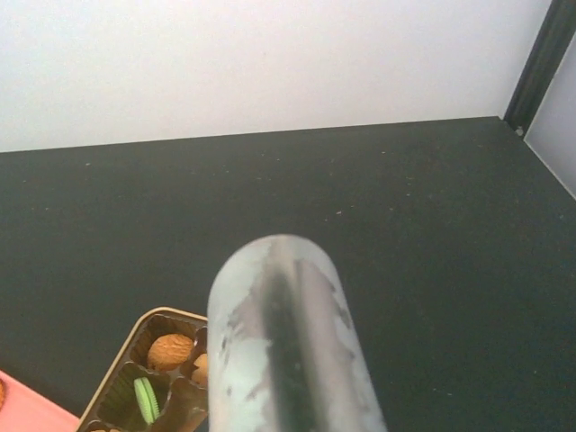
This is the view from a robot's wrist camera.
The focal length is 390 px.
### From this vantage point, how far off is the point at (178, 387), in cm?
26.9 cm.

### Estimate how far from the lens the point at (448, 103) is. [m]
0.607 m.

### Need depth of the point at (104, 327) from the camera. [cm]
36.3 cm.

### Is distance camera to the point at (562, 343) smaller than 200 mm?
No.

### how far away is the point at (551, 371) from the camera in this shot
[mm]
327 mm.

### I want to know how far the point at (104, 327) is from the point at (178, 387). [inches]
5.4 in.

